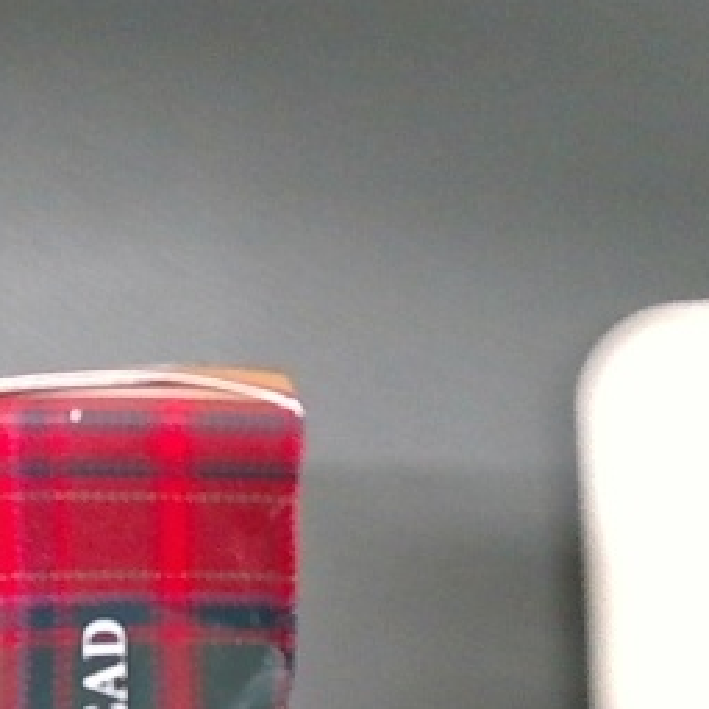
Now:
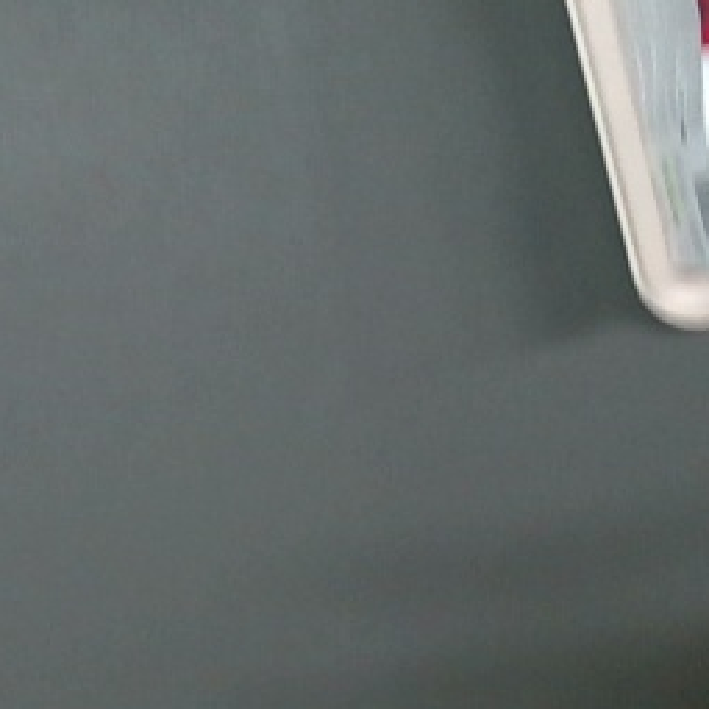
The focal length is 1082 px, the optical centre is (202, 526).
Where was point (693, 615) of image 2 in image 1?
out of view
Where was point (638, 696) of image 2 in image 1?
out of view
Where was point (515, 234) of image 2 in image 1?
out of view
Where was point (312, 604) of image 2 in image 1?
out of view
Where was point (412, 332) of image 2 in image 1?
out of view
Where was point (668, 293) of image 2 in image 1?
out of view
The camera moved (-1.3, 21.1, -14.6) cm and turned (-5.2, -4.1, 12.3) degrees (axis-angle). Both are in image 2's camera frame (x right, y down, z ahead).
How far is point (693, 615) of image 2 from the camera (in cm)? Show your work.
Match in image 1: out of view, so can't triangulate
Depth by eye ≈ 59.1 cm
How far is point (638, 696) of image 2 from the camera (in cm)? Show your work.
Match in image 1: out of view, so can't triangulate
Depth by eye ≈ 60.5 cm
